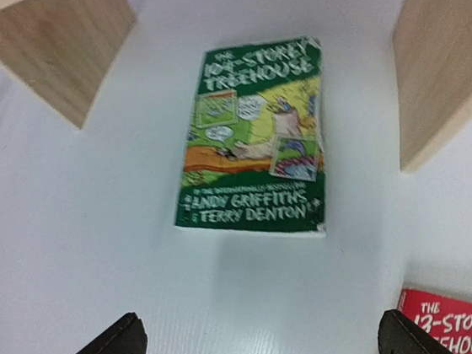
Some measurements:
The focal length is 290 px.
If the red book near 451,336 were moved farther out on its current side of the gripper, which way would it go in the image, right or left?
right

If I exchange the positions of the red book near 451,336 and the green book near 253,138, which way does the red book near 451,336 travel in this photo, left or right?
left

Using the usual image convention with the origin at the top-left corner, which has a smaller row index: the green book near 253,138 or the red book near 451,336?
the green book

